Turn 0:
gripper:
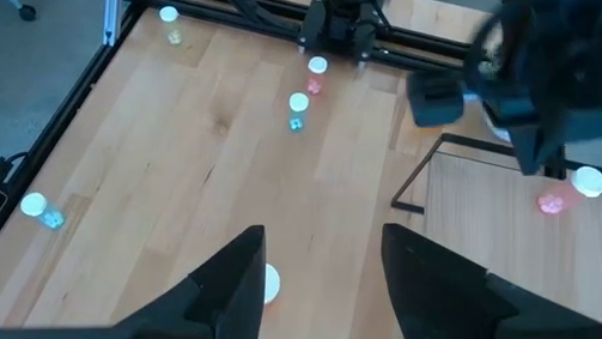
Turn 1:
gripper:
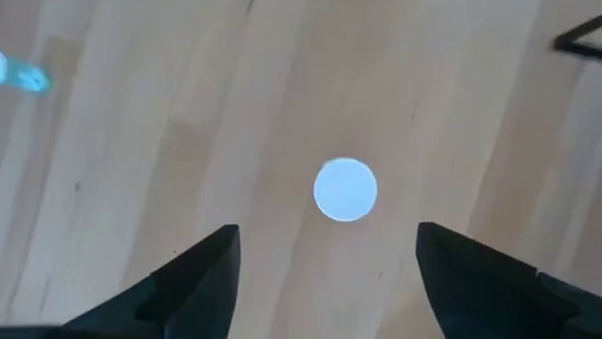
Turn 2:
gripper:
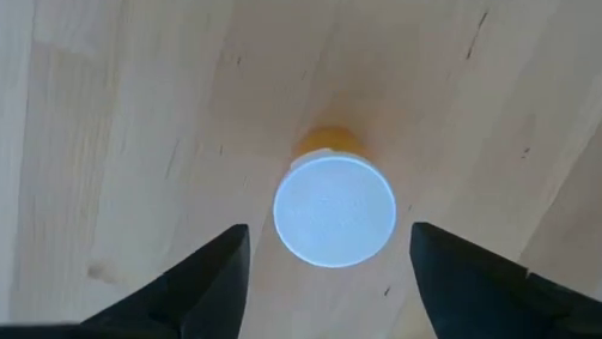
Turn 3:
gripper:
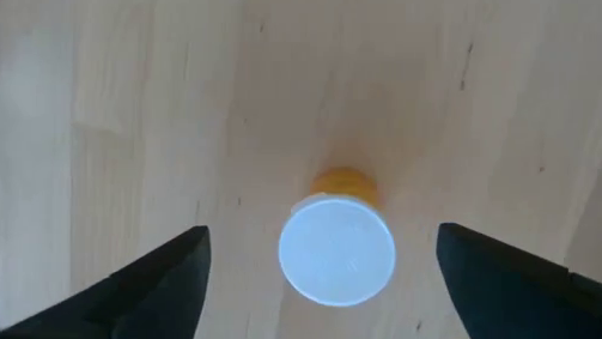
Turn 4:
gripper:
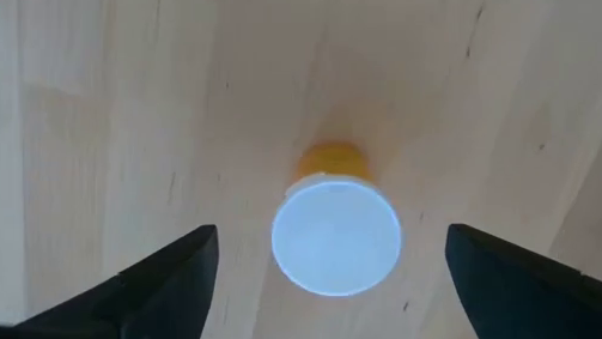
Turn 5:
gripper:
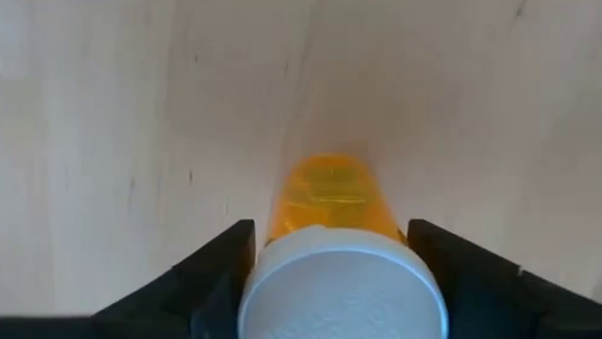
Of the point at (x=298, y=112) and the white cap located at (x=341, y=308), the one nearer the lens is the white cap located at (x=341, y=308).
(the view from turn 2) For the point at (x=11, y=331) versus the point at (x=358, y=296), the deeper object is the point at (x=358, y=296).
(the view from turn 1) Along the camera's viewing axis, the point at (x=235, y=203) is 34.4 centimetres out.
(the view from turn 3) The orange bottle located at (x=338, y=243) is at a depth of 14.9 centimetres.
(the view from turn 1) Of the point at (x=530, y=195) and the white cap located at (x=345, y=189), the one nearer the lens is the white cap located at (x=345, y=189).
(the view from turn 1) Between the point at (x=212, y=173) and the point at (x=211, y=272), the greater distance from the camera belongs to the point at (x=212, y=173).
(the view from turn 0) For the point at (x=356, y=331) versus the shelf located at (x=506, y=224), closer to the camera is the shelf located at (x=506, y=224).
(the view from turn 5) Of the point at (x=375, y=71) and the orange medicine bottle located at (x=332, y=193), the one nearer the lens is the orange medicine bottle located at (x=332, y=193).
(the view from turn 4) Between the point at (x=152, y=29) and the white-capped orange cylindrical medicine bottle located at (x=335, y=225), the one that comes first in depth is the white-capped orange cylindrical medicine bottle located at (x=335, y=225).
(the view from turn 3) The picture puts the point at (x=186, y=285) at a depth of 8.4 centimetres.
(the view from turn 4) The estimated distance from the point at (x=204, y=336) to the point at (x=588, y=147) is 22.7 centimetres.
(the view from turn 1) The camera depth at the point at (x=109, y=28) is 34.6 centimetres.
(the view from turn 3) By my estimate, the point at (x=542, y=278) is 7.3 centimetres from the camera.
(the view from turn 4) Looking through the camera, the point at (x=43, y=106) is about 19.0 centimetres away.
